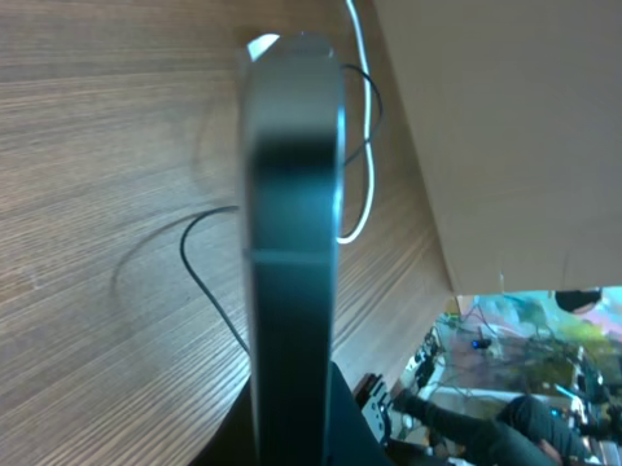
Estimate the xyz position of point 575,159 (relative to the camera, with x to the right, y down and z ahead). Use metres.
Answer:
(0.464, -0.128, 0.745)

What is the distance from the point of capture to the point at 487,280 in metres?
0.91

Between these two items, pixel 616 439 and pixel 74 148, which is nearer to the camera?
pixel 74 148

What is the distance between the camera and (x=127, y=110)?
1.318 feet

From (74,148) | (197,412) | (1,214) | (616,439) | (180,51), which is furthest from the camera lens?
(616,439)

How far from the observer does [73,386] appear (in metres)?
0.33

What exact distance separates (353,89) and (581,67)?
1.213 ft

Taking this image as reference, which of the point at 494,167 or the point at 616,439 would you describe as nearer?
the point at 494,167

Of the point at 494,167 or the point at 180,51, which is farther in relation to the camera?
the point at 494,167

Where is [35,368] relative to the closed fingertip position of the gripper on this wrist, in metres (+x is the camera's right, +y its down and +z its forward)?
(-0.209, 0.071, 0.219)

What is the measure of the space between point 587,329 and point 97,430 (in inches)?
95.47

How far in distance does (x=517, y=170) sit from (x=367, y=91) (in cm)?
32.1

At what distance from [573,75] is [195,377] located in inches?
29.10

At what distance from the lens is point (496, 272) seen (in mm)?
898

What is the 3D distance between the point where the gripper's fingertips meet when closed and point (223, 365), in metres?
0.38

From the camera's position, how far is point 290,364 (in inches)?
2.18

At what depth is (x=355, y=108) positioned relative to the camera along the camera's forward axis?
2.401 feet

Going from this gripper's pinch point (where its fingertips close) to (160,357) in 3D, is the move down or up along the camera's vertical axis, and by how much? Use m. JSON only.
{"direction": "down", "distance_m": 0.086}

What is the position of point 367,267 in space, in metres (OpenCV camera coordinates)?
(0.093, 0.057, 0.699)

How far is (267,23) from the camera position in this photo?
579 mm

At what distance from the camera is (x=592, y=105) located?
0.70m

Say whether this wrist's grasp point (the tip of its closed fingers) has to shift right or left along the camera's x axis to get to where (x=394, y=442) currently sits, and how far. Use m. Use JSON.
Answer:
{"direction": "right", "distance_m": 0.106}

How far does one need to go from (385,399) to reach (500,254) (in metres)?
0.41

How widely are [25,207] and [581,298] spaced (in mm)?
1475

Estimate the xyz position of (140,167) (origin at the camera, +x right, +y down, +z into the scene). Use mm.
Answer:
(-167, -64, 405)

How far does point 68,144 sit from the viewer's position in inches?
13.92

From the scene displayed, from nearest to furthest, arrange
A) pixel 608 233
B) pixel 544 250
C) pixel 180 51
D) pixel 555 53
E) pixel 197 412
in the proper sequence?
pixel 197 412
pixel 180 51
pixel 555 53
pixel 608 233
pixel 544 250
